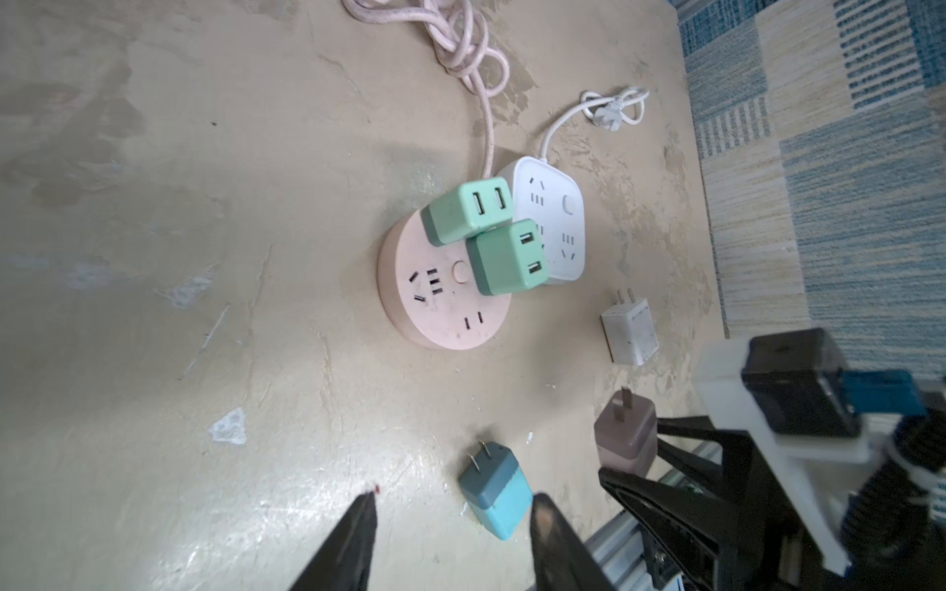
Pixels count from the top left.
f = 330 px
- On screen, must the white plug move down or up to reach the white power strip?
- up
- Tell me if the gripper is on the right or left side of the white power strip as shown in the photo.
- left
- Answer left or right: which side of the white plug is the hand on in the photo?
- left
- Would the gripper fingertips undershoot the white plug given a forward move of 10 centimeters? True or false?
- true
